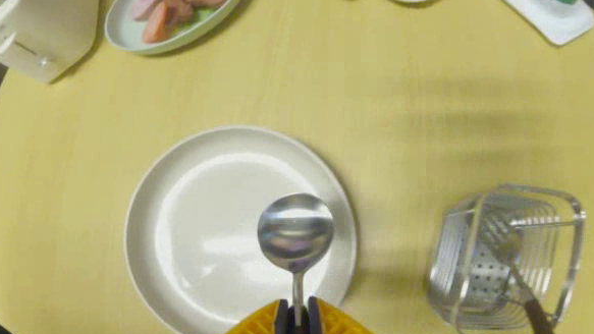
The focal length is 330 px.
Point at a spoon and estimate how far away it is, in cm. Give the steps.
Pixel: (298, 222)
Endpoints: (259, 243), (315, 264)
Size in pixels = √((315 - 259)² + (264 - 243)²) = 60 px
True size ≈ 2.9 cm
Depth = focal length × true size / size in pixels = 330 × 2.9 / 60 = 15.9 cm
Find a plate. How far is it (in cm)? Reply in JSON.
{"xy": [207, 278], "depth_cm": 27.9}
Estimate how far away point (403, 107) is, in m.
0.289
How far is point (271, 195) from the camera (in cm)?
28.4
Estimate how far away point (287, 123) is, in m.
0.306
